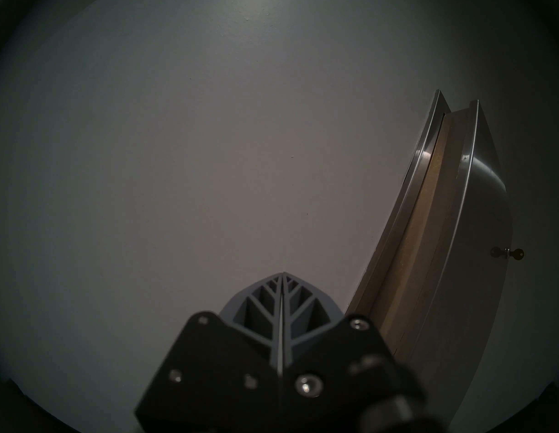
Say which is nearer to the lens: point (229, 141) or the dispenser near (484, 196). Pretty sure it's point (229, 141).
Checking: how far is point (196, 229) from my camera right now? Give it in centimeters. Maybe 12.4 centimeters.
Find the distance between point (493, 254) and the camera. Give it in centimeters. It's about 25.8 centimeters away.
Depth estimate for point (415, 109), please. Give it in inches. The camera is 9.5 inches from point (415, 109).
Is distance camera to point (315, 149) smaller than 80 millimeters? No.
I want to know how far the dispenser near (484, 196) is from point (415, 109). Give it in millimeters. ~132 millimeters
